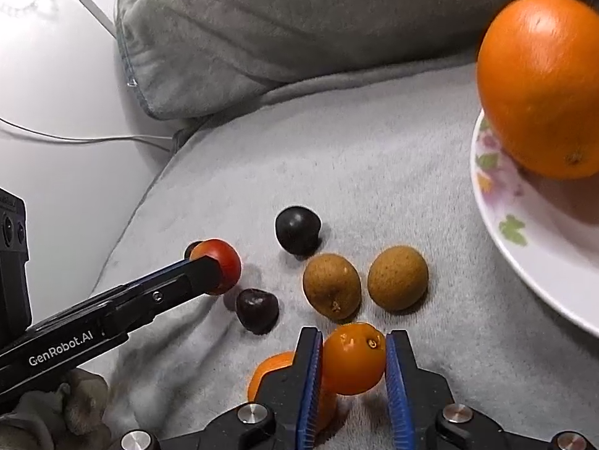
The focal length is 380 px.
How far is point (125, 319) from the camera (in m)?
0.148
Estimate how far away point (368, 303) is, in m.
0.175
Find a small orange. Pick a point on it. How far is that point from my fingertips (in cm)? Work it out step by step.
Where the fingertips would meet: pixel (352, 349), depth ≈ 12.9 cm
Small orange: pixel (354, 352), depth ≈ 12.3 cm
Ahead = object depth - fingertip depth = 12.3 - 12.9 = -0.6 cm
Right of the fingertips ≈ 0.1 cm
Down from the fingertips ≈ -0.1 cm
Distance = √(ahead² + right² + down²) = √((-0.6)² + 0.1² + (-0.1)²) = 0.6 cm
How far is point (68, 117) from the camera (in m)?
0.361
